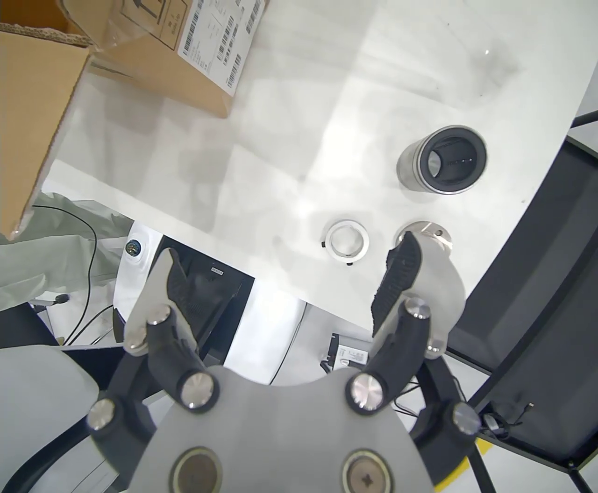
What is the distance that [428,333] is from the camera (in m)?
0.071

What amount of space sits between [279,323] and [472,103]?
606 mm

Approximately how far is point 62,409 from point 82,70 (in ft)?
1.271

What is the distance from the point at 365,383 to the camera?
58mm

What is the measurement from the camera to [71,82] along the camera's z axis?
11.5 cm

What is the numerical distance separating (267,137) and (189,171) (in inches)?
4.55

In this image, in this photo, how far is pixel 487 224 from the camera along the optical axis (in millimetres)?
226

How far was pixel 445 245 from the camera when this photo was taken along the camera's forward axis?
23.7 centimetres

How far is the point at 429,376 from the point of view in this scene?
7.3 centimetres

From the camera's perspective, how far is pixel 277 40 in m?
0.232

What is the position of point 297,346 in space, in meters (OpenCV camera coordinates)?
(0.028, 0.508, 1.035)

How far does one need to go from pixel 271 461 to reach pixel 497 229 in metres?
0.296

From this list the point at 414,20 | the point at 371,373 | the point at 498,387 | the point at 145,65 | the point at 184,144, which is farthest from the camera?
the point at 498,387

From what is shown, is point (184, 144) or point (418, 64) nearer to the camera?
point (418, 64)

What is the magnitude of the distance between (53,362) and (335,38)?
1.859 ft

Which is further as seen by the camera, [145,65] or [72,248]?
[72,248]

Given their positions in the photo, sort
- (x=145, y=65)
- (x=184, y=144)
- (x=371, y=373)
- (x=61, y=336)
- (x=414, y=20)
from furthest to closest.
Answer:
(x=61, y=336) → (x=184, y=144) → (x=414, y=20) → (x=145, y=65) → (x=371, y=373)

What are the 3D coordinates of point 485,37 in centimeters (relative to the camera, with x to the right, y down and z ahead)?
(19.0, -19.7, 18.7)

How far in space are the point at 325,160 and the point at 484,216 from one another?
0.183m

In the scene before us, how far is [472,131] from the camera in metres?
0.153

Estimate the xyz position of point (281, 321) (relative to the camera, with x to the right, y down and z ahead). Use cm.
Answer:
(-2.8, 23.7, 62.7)

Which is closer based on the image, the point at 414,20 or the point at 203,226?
the point at 414,20

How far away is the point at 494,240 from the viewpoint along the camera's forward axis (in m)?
0.227
